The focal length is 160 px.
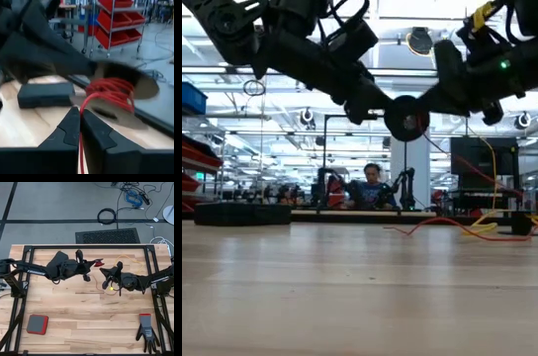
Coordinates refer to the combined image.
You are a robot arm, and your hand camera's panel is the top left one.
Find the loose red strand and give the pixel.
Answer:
[80, 147]

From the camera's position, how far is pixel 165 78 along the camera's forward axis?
242.8cm

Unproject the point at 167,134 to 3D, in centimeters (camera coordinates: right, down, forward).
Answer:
(16.9, 10.1, 36.1)

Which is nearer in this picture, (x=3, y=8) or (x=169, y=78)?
(x=3, y=8)

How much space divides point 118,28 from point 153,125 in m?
2.832

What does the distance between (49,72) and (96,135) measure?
100 mm

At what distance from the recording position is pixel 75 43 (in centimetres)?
371.6

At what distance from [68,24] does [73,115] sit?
3.731 metres

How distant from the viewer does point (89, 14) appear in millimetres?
3138

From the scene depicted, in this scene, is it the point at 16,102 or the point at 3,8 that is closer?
the point at 3,8

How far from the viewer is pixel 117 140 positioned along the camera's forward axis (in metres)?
0.066

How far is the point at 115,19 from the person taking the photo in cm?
288.2

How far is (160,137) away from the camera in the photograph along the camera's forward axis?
1.168ft

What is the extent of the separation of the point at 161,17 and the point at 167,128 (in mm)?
5633

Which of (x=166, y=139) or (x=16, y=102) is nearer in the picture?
(x=166, y=139)

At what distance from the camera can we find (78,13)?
343.3 centimetres

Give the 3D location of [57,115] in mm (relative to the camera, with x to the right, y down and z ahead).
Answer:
(-77, 73, 398)

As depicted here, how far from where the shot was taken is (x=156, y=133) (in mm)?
367
